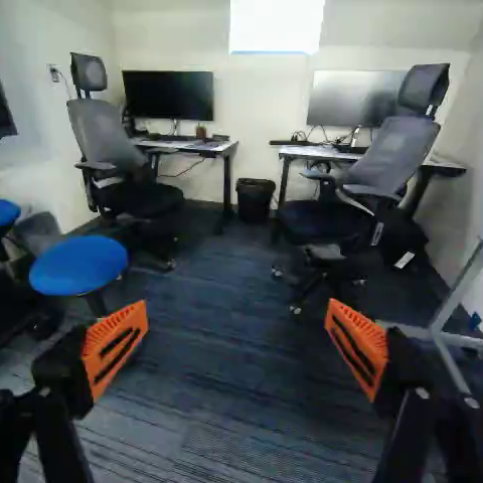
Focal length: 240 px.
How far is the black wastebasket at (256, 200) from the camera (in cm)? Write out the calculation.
True span: about 32.3 cm
Endpoints: (237, 200), (271, 200)
Span in pixels = 271 - 237 = 34 px
Distance = focal length * true span / span in pixels = 240 * 32.3 / 34 = 228.0 cm
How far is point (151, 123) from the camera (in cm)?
244.4
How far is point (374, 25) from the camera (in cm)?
166.0
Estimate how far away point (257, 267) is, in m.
1.806
